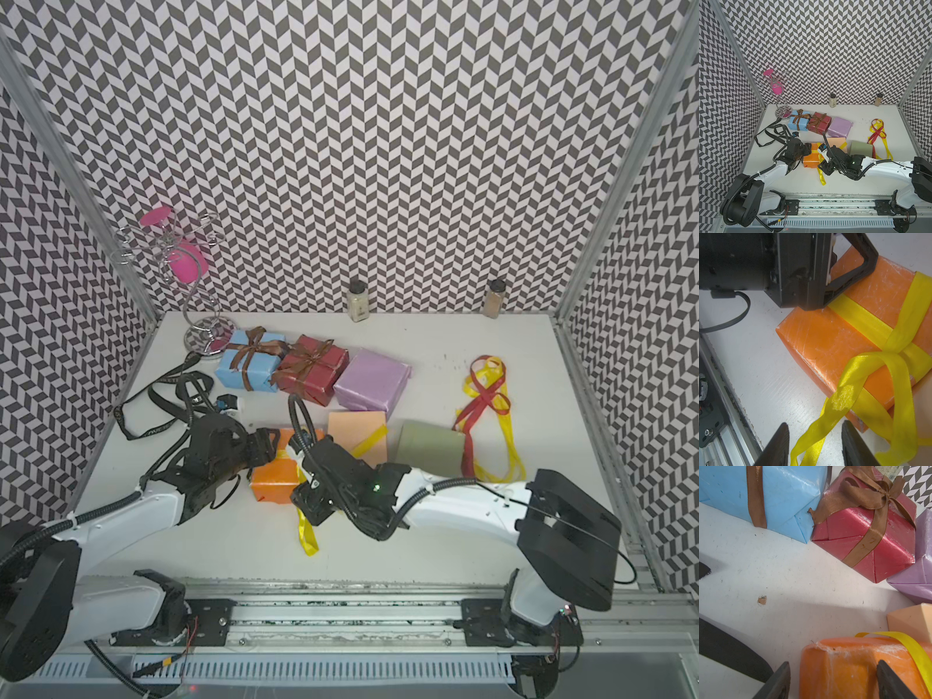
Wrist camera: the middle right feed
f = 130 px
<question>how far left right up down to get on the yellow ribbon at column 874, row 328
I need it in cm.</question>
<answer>5.6 cm right and 5.5 cm up in the end effector's frame.</answer>
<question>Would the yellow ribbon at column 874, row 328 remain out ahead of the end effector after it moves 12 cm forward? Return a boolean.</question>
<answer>False</answer>
